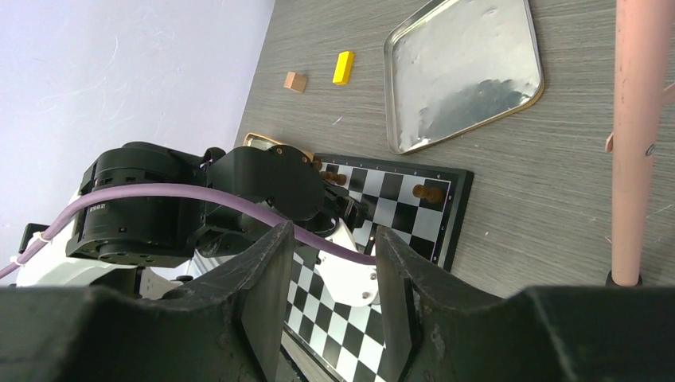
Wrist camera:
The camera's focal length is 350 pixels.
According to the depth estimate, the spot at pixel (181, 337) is 5.0 centimeters from the camera.
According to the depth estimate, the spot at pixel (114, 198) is 22.4 centimeters from the camera.
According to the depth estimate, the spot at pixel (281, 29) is 80.4 centimeters from the camera.
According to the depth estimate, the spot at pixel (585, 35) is 29.5 centimeters from the camera.
